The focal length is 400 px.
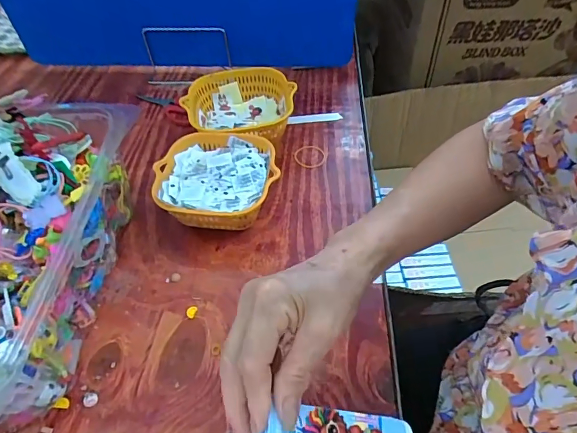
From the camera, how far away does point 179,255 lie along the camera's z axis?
487mm

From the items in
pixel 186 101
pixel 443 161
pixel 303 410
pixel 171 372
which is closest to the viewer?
pixel 303 410

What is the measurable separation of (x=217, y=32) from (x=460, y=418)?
2.127ft

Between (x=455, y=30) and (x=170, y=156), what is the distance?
64.4 centimetres

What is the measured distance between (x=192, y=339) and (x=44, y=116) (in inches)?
11.77

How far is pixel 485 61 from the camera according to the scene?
870 mm

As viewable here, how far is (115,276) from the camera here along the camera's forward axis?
46.9cm

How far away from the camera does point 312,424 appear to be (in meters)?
0.26

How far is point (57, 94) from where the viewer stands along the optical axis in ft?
2.42

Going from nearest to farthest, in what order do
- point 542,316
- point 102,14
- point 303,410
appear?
1. point 542,316
2. point 303,410
3. point 102,14

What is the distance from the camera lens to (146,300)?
17.56 inches

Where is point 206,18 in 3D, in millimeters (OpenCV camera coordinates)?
(-129, -311, 633)

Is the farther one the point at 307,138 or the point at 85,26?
the point at 85,26

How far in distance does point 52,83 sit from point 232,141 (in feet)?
1.51

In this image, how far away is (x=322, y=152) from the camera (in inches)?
23.21

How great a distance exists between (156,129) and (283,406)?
525mm

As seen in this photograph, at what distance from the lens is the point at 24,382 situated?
1.050 ft

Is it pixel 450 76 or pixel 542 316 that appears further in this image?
pixel 450 76

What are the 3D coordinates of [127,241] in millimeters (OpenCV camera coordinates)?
(-201, 31, 503)

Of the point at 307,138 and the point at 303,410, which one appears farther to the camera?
the point at 307,138

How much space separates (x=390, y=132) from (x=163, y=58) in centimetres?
50.3

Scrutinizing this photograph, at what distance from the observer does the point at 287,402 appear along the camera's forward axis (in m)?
0.25

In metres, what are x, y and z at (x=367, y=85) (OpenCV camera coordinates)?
(0.273, -0.452, 1.396)
